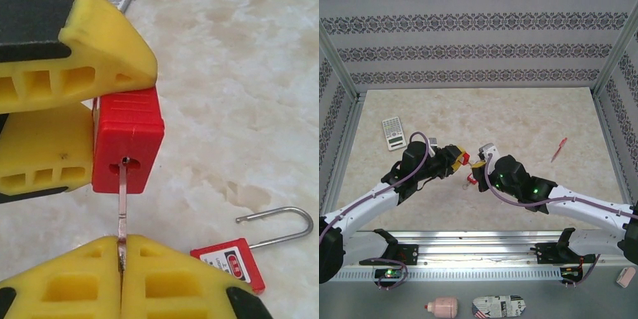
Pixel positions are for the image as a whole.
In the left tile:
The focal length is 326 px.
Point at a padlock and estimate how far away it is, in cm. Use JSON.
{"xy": [126, 140], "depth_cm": 10.2}
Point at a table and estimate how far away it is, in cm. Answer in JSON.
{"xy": [264, 53], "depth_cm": 39.0}
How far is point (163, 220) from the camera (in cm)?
30.0
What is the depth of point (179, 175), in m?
0.323
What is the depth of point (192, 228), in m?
0.288
